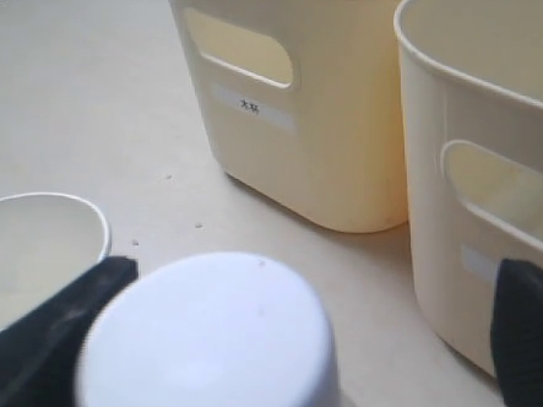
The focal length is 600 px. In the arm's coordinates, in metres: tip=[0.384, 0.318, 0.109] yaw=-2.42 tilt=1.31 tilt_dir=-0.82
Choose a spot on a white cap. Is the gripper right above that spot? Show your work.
White cap: at (208, 354)
Where the gripper would land: below the image
Error right in the image ~ -0.014 m
Error up in the image ~ -0.029 m (as if seen from straight overhead; perspective puts the point's pixel above the landing spot)
Image right, in the arm's axes = (cos(yaw), sin(yaw)) = (cos(-2.42), sin(-2.42)) = (-0.751, -0.661)
Image up, in the arm's axes = (-sin(yaw), cos(yaw)) = (0.661, -0.751)
Move = error right * image right + error up * image up = -0.014 * (-0.751, -0.661) + (-0.029) * (0.661, -0.751) = (-0.009, 0.031) m
Target = tip + move = (0.384, 0.318) + (-0.009, 0.031) = (0.375, 0.349) m
Length of the move = sqrt((-0.009)**2 + 0.031**2) = 0.032 m
Lined up (within 0.02 m)? 0.032 >= 0.02, so no
